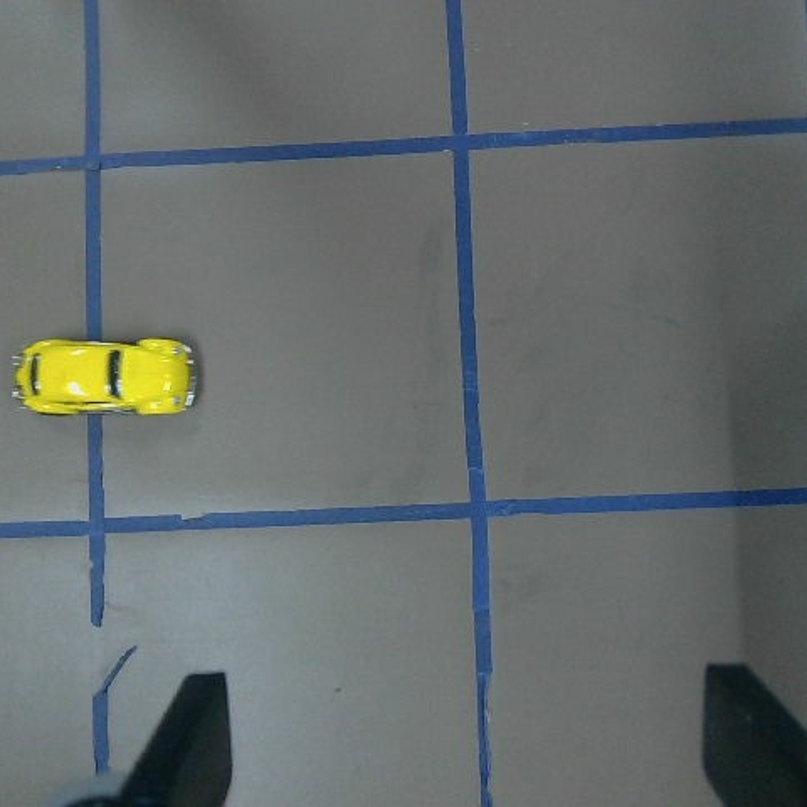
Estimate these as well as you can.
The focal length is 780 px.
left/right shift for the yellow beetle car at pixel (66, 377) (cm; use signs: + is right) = -22.1
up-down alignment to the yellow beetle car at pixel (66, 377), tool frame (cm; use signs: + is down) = -4.5
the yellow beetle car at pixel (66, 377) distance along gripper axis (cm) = 32.5
